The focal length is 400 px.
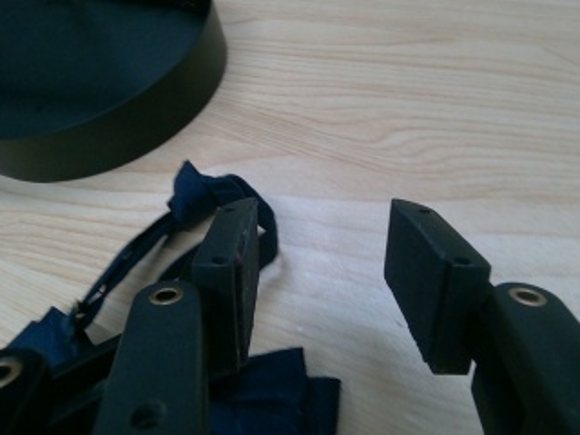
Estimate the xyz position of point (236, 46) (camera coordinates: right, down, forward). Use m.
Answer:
(-0.030, -0.098, 0.224)

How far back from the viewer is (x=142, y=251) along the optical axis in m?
0.158

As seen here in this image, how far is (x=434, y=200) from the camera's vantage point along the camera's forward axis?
0.155 meters

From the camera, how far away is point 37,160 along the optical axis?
0.171m

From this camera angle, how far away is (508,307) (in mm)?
65

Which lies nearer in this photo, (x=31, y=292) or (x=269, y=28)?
(x=31, y=292)

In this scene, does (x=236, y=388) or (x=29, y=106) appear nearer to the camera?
(x=236, y=388)

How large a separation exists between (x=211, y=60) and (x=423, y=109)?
0.104 m

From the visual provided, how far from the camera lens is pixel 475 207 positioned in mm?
151

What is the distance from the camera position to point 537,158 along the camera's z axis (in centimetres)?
15.9

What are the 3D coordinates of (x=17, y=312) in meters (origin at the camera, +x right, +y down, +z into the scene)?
(-0.106, 0.037, 0.152)

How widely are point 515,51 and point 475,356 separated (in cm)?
18.1

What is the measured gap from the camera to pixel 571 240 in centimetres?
14.0

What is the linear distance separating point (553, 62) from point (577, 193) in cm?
7.6

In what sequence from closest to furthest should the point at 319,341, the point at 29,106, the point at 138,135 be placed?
the point at 319,341 → the point at 138,135 → the point at 29,106

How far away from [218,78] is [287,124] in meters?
0.049

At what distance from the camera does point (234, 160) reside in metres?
0.178

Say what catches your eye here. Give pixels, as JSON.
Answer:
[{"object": "bow tie", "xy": [191, 193]}]
